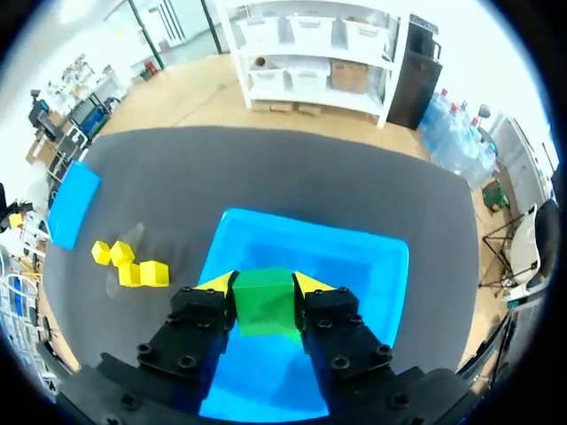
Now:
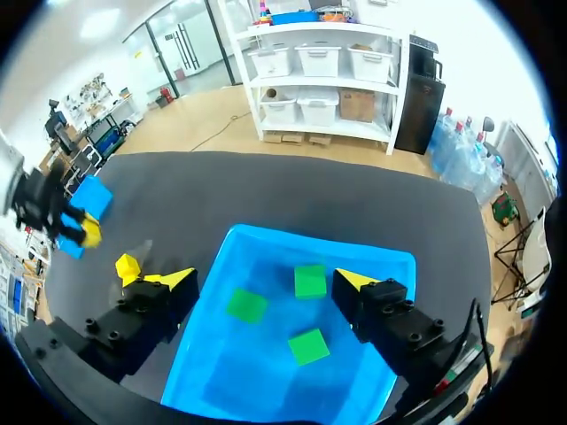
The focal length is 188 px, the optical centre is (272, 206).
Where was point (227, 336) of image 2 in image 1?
hidden
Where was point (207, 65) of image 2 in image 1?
[193, 36]
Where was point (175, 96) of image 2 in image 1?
[160, 68]
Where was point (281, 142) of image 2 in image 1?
[269, 112]
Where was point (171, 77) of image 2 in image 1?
[155, 49]
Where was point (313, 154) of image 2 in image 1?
[302, 127]
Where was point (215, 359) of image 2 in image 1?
hidden
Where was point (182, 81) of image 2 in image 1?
[166, 52]
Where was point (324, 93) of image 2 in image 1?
[316, 63]
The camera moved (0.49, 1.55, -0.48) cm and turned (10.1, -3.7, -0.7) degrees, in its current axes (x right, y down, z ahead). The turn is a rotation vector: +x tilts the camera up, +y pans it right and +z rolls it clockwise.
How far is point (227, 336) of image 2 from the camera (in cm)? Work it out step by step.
In image 1: hidden, so can't triangulate
Depth by eye ≈ 16.6 cm
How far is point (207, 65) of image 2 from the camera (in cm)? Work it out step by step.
In image 1: (193, 36)
Lens distortion: too large to triangulate
Depth by eye ≈ 261.6 cm
